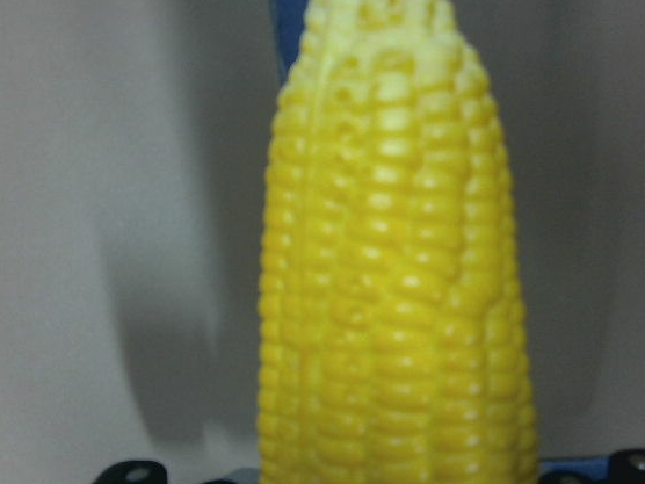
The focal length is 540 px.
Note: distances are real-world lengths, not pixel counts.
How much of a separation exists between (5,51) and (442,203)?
11.3cm

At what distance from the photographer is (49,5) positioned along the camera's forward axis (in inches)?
5.13

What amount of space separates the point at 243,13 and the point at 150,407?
0.115 m

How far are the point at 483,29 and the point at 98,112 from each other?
9.9 cm

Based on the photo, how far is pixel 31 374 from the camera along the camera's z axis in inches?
6.36

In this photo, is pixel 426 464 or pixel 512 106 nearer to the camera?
pixel 426 464

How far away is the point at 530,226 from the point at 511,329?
0.197ft

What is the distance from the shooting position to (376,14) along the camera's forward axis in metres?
0.093

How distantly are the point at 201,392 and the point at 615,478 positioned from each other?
111 millimetres

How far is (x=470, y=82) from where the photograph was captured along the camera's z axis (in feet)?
0.305

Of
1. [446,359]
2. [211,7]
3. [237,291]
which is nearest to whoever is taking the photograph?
[446,359]

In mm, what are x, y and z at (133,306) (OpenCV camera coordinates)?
(-53, 18, 155)

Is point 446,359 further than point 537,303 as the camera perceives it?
No

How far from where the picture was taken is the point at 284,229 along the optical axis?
0.334 feet

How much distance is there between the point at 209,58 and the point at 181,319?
0.072 m

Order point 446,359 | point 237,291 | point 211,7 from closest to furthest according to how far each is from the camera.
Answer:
point 446,359
point 211,7
point 237,291

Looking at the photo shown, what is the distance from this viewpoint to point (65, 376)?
16.2cm

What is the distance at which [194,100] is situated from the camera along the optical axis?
5.41 inches

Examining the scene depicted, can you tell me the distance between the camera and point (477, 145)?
93 mm

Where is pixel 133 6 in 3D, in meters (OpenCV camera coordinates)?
(-0.045, -0.056, 0.130)

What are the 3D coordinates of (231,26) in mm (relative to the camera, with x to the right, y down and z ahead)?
(-22, -53, 133)

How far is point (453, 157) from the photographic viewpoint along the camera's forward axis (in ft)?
0.301

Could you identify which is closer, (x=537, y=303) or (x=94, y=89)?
(x=94, y=89)
